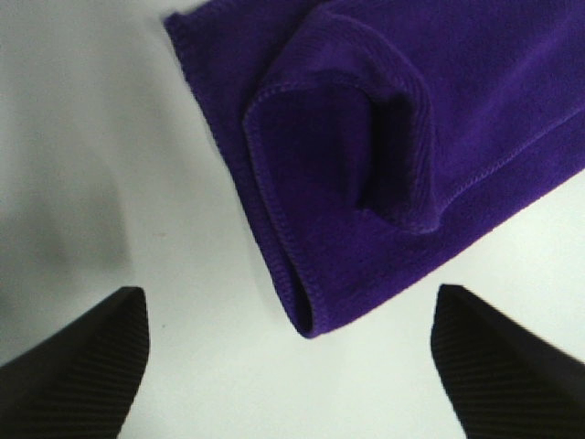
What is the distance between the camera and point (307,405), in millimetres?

Estimated at 180 millimetres.

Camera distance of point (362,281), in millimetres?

Somewhere near 171 millimetres.

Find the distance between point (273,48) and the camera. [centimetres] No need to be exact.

It's roughly 15 centimetres from the lens.

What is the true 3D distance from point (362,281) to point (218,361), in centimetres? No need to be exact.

~6 centimetres

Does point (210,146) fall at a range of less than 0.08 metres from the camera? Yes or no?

No

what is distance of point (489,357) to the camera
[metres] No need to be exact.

Depth: 0.09 metres.

